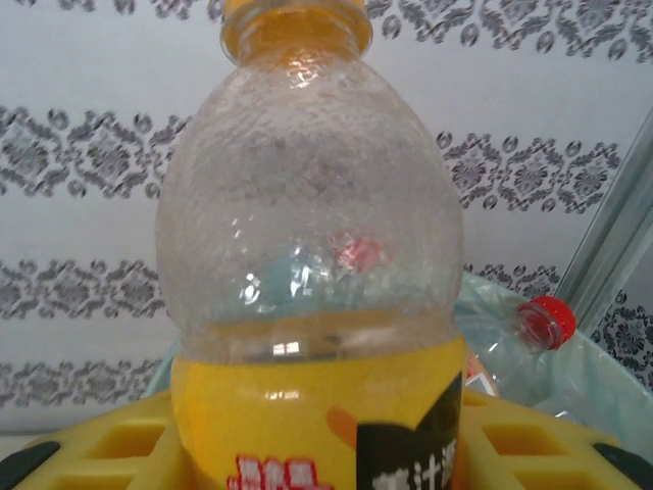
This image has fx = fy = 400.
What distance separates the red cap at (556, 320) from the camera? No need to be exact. 233 mm
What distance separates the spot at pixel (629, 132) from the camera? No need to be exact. 344 mm
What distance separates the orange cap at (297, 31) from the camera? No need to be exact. 87 mm
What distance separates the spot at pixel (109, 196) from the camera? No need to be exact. 329 mm
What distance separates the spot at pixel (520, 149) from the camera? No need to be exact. 344 mm
